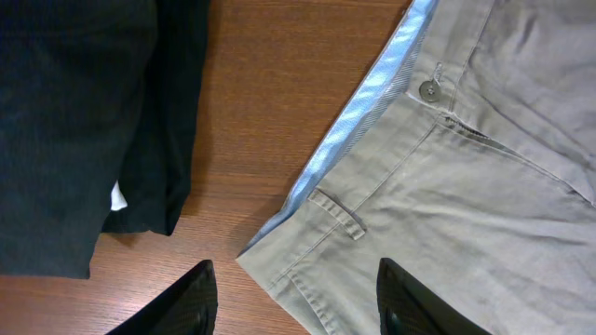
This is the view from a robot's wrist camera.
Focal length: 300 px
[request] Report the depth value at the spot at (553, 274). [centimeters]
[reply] 23.5 centimeters
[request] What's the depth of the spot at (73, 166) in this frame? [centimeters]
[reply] 21.3 centimeters
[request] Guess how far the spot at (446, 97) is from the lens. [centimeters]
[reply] 24.4 centimeters
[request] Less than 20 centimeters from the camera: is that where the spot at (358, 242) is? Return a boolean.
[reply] False
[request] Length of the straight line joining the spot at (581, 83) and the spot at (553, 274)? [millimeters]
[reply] 150 millimeters
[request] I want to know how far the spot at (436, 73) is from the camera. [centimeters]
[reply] 24.5 centimeters
